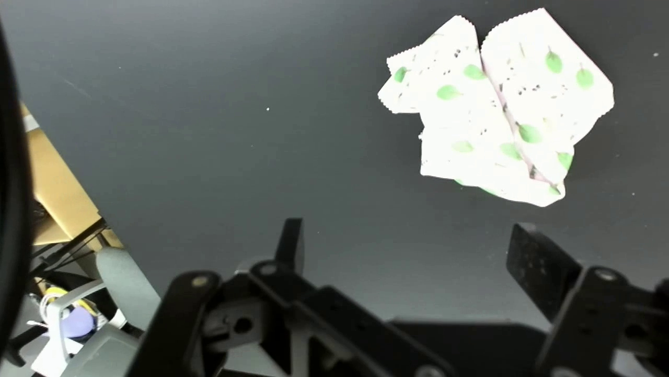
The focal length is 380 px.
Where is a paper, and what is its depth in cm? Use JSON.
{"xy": [509, 100], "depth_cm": 28.8}
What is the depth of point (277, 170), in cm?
43.7
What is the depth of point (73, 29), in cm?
42.2
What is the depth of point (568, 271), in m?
0.125
